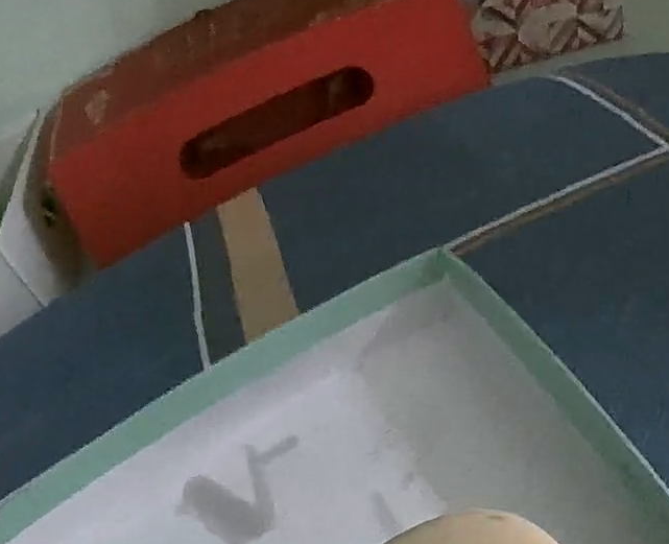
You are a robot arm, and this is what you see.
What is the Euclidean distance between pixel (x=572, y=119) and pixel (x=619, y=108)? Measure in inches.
1 in.
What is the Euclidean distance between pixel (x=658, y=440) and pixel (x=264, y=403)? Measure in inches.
6 in.
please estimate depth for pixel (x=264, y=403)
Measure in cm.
24 cm.
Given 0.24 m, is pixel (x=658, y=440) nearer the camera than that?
Yes.
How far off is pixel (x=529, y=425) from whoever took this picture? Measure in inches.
8 in.
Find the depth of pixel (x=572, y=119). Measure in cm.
33 cm.
